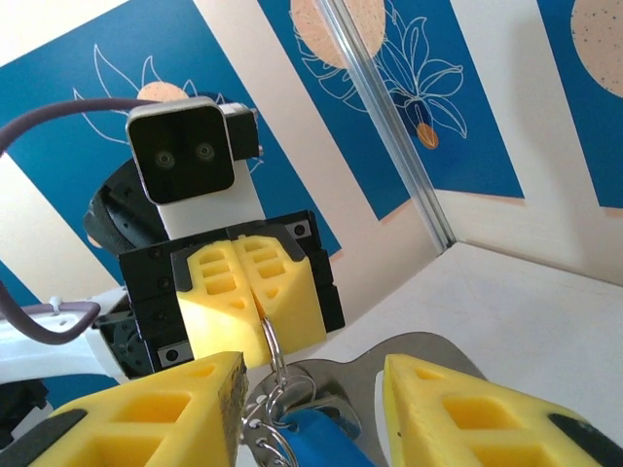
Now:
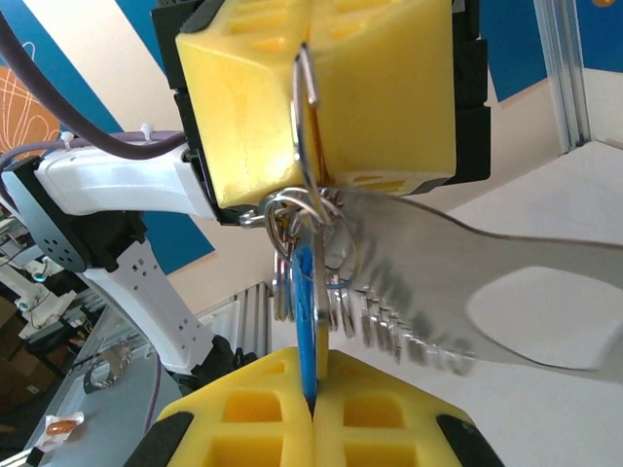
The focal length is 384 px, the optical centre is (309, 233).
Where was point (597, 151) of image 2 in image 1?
[461, 250]
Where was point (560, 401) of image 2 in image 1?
out of view
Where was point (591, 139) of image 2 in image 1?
[456, 241]
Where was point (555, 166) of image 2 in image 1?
[434, 266]
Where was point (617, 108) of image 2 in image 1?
[465, 216]
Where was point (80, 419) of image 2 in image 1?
out of view
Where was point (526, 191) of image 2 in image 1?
[416, 290]
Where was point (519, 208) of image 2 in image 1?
[414, 307]
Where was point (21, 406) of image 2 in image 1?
out of view
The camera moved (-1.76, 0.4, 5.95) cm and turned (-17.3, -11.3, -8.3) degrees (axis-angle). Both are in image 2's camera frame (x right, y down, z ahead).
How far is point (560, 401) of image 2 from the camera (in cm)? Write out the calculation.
Same point in image 1: out of view, so can't triangulate
Depth ≈ 40.3 cm
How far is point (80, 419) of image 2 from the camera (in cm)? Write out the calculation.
Same point in image 1: out of view, so can't triangulate
Depth ≈ 78.0 cm
